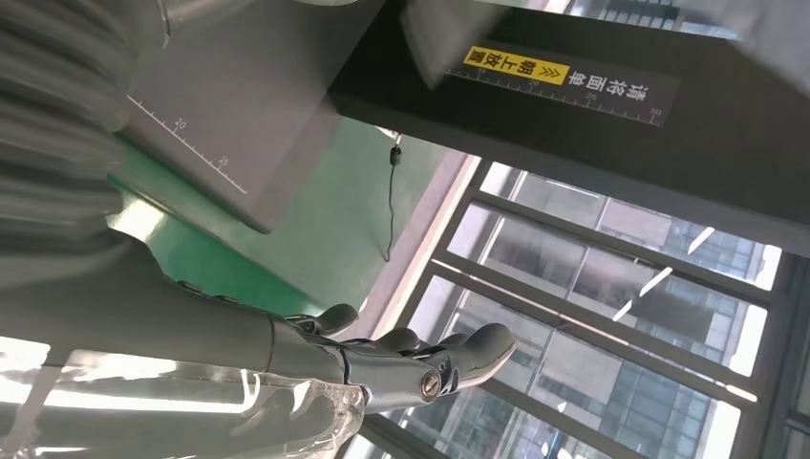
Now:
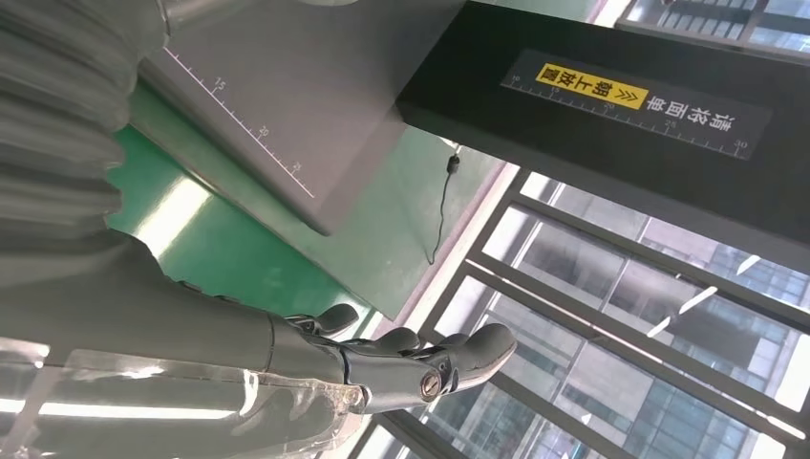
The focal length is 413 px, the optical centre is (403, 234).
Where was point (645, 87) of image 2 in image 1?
[566, 63]
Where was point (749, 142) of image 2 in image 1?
[662, 109]
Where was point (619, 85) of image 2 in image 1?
[542, 63]
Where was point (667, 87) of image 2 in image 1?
[587, 62]
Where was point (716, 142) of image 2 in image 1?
[633, 111]
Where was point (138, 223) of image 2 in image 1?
hidden
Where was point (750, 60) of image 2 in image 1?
[658, 33]
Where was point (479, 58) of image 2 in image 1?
[408, 46]
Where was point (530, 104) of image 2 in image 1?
[459, 87]
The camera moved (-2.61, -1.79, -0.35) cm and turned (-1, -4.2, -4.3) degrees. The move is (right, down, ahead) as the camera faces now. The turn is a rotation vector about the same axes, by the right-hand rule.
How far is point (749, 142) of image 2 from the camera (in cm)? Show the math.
Match in image 1: (662, 109)
Lens distortion: small
Without the rotation = (662, 109) rotated by (1, 4.2, 4.3) degrees = (717, 116)
Parallax in x = 717 - 749 = -32 px
Pixels from centre = 717 - 403 = 314 px
Depth = (focal length * move right - pixels from centre * move ahead) / parallax = (413 * (-2.61) - 314 * (-0.35)) / (-32) = (-1077.93 - (-109.9)) / (-32) = -968.03 / (-32) = 30.3 cm
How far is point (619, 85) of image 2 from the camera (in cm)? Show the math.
Match in image 1: (542, 63)
Lens distortion: small
Without the rotation = (542, 63) rotated by (1, 4.2, 4.3) degrees = (591, 62)
Parallax in x = 591 - 619 = -28 px
Pixels from centre = 591 - 403 = 188 px
Depth = (focal length * move right - pixels from centre * move ahead) / parallax = (413 * (-2.61) - 188 * (-0.35)) / (-28) = (-1077.93 - (-65.8)) / (-28) = -1012.13 / (-28) = 36.1 cm
